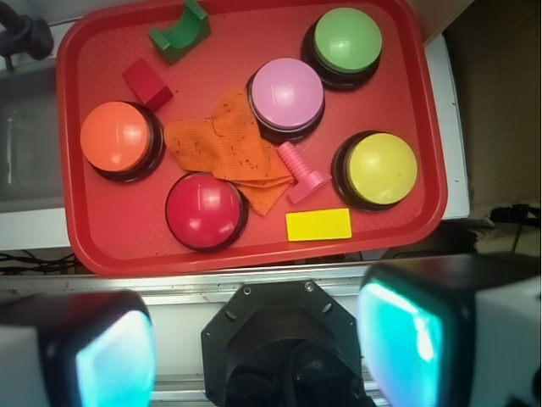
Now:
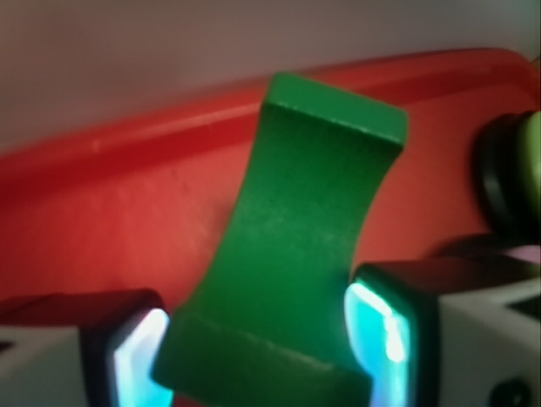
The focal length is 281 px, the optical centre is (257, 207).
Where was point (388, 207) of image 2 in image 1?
[269, 46]
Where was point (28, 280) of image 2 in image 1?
[119, 45]
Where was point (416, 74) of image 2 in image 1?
out of view
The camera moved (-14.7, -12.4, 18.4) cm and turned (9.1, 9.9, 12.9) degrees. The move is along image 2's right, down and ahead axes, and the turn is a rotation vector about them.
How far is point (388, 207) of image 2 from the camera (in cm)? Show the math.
Same point in image 1: (269, 46)
Lens distortion: small
Corrected for the turn = (269, 46) rotated by (-9.1, -9.9, -12.9) degrees = (192, 105)
Shift in x = 192 - 388 = -196 px
Pixels from centre = 192 - 257 = -65 px
Depth = (focal length · move right - pixels from centre · move ahead) / shift = (281 · (-14.7) - (-65) · 18.4) / (-196) = (-4130.7 - (-1196)) / (-196) = -2934.7 / (-196) = 15.0 cm
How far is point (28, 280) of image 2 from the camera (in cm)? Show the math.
Same point in image 1: (119, 45)
Lens distortion: too large to triangulate
Depth ≈ 11.3 cm
